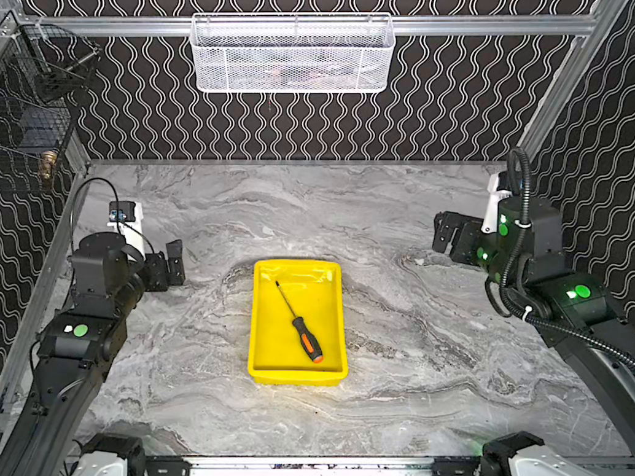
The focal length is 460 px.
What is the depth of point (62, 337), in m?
0.527
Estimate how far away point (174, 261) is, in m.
0.701
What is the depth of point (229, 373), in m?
0.882
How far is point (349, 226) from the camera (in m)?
1.104
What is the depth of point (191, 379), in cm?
87.4
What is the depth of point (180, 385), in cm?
86.2
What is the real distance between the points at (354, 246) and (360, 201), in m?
0.136
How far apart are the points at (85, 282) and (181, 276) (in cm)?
17.5
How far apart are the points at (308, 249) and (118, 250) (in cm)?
56.3
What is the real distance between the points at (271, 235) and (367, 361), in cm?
35.6
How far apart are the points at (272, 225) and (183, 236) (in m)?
0.213
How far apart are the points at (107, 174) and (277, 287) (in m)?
0.569
